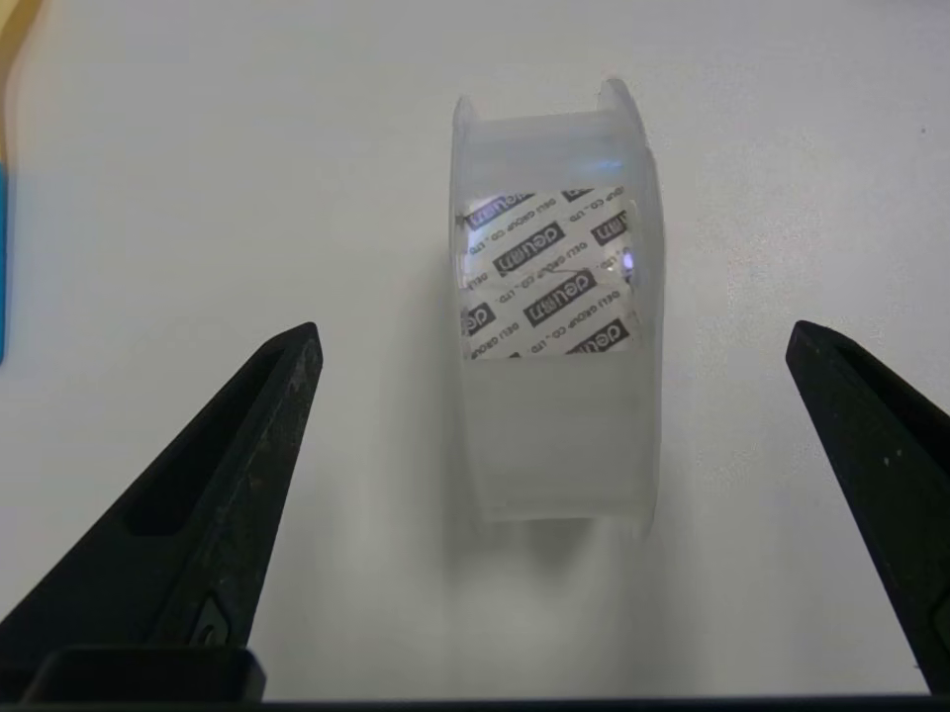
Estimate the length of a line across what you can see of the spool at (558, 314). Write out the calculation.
Actual span ~ 8.9 cm
Edge pixels: (555, 115), (562, 518)
Apparent span = sqrt((562 - 555)**2 + (518 - 115)**2) = 403 px
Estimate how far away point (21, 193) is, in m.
0.258
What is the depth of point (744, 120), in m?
0.217
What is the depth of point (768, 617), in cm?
19.3
